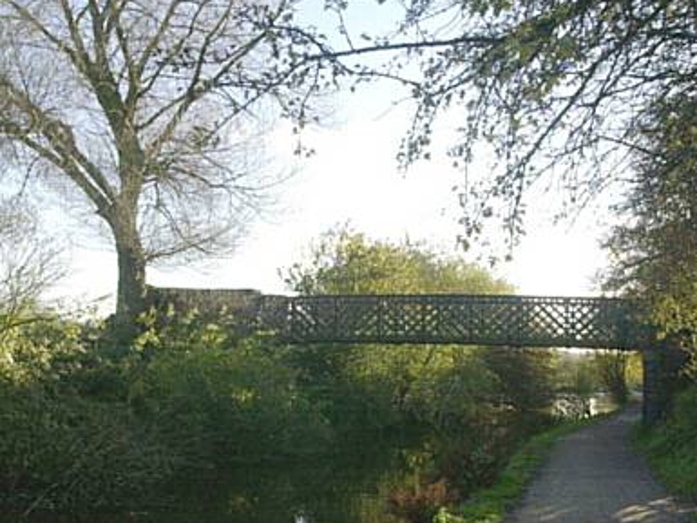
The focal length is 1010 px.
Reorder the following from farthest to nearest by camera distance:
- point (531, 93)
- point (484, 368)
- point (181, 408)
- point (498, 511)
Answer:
point (484, 368) → point (181, 408) → point (498, 511) → point (531, 93)

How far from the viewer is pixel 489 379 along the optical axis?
3420cm

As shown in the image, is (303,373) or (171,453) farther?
(303,373)

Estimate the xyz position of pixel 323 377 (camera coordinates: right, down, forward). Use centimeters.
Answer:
(-78, 355, 3102)

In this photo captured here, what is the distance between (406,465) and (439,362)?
35.4ft

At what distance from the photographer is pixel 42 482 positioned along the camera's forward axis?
15.4 metres

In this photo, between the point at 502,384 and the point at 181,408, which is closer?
the point at 181,408

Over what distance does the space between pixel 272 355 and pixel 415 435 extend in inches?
290

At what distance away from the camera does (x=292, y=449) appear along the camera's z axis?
2271 centimetres

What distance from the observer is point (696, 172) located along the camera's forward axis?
726 cm

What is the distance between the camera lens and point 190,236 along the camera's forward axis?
23.1 m

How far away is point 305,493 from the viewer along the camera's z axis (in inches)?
712

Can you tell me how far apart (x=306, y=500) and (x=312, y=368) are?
14412mm

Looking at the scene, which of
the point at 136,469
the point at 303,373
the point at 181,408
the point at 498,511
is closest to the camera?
the point at 498,511

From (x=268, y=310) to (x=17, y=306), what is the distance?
14.2m

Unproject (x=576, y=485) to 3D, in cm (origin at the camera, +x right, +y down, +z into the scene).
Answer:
(357, 352, 1599)

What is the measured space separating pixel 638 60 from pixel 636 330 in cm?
2306

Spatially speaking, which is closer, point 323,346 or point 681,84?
point 681,84

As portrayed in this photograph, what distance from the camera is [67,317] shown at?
17.8m

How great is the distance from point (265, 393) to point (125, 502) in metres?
6.05

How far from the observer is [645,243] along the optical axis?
53.5ft

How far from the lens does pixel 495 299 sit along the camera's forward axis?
29713 mm

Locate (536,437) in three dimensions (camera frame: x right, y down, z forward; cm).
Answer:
(507, 474, 2752)
